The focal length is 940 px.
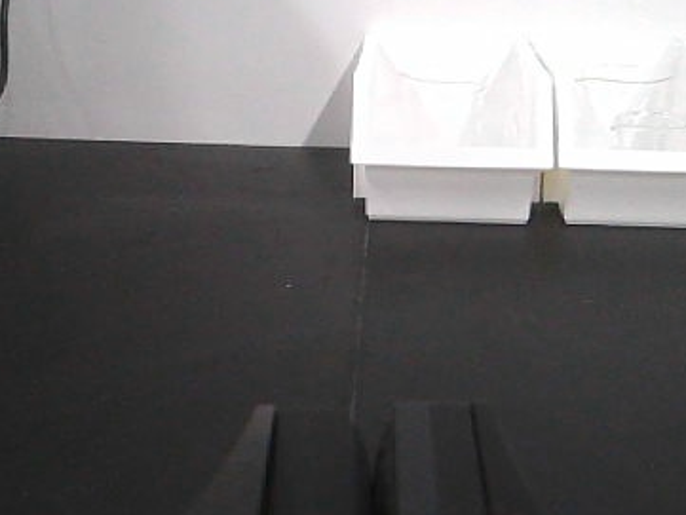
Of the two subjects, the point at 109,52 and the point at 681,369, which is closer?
the point at 681,369

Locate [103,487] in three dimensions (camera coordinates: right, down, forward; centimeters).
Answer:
(-10.6, 10.3, 42.9)

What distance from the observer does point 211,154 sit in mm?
902

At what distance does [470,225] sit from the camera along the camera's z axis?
0.732 meters

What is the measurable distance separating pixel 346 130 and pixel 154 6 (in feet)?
0.710

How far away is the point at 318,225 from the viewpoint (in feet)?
2.400

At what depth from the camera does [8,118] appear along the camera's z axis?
95.2cm

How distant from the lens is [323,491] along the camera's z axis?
0.325ft

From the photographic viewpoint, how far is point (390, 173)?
0.722 metres

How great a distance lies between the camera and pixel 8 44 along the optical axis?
36.25 inches

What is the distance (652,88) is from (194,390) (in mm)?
507

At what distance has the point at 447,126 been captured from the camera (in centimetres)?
87.3

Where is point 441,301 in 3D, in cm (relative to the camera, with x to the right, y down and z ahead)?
(6.4, 2.8, 60.7)

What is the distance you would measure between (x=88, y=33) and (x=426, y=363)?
55.1 cm

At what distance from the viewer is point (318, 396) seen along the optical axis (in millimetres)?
499

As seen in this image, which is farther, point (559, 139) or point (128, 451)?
point (559, 139)

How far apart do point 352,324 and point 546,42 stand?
0.434 m

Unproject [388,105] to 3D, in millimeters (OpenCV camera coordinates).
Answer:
(39, -129, 788)

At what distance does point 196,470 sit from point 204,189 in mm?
406

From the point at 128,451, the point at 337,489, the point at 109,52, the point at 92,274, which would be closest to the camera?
the point at 337,489

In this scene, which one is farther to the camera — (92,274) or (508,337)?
(92,274)

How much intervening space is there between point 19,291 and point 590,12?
56.6 centimetres

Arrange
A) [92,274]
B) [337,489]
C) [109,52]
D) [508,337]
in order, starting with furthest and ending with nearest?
[109,52], [92,274], [508,337], [337,489]
